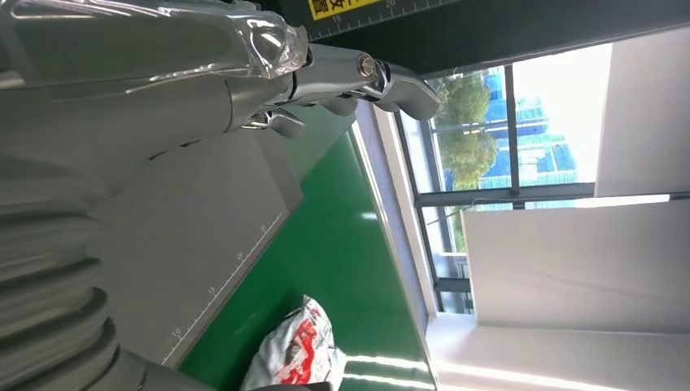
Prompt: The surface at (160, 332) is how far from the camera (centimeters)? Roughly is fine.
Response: 28 cm

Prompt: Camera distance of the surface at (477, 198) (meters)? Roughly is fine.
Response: 2.89 m

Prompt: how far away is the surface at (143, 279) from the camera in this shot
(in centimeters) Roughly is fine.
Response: 27 cm

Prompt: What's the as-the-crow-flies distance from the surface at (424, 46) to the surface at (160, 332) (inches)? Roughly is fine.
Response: 13 in

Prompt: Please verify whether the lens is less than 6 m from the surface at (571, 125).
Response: Yes

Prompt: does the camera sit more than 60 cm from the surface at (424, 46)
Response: No

